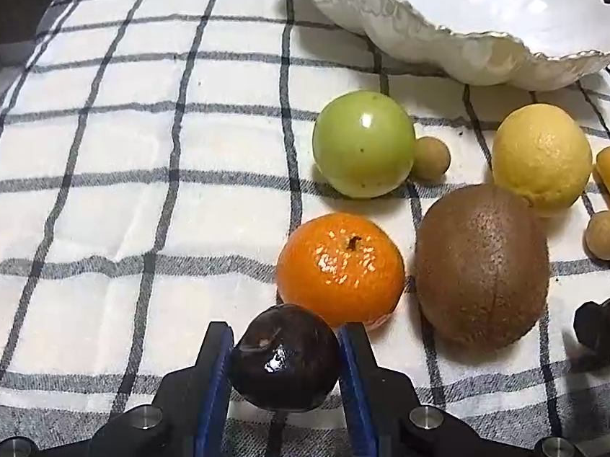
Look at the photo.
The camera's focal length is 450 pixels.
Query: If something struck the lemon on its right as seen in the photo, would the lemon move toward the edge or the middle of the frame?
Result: the middle
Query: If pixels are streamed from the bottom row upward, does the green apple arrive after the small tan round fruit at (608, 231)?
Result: yes
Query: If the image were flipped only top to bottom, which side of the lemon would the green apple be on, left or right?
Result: left
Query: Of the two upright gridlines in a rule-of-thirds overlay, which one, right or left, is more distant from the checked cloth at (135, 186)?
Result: right
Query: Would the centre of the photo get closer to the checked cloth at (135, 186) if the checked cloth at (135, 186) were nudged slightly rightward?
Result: yes
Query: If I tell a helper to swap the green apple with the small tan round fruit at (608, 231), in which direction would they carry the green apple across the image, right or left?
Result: right
